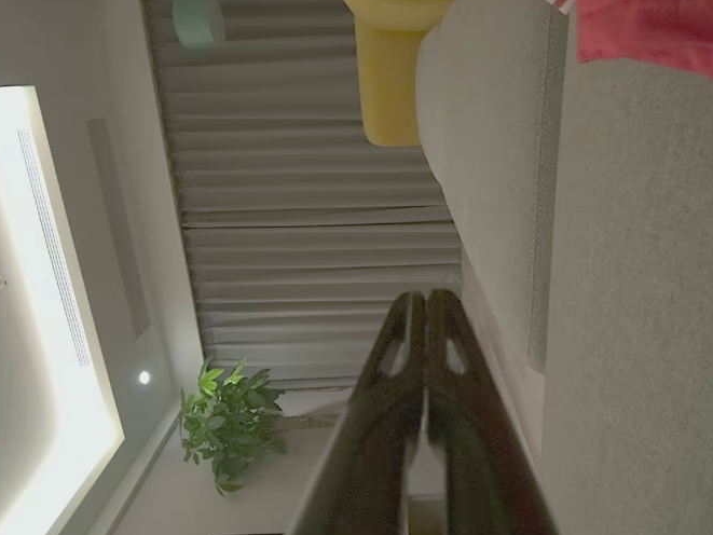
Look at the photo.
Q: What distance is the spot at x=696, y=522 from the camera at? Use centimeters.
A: Maybe 18.6 centimeters.
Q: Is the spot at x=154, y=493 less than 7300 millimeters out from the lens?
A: yes
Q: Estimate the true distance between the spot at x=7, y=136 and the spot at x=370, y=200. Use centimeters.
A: ~199.7 centimeters
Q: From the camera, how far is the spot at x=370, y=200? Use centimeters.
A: I'd estimate 365.7 centimeters.
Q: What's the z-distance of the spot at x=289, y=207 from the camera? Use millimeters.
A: About 3705 millimeters.
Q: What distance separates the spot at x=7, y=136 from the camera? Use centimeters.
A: Depth: 259.5 centimeters.
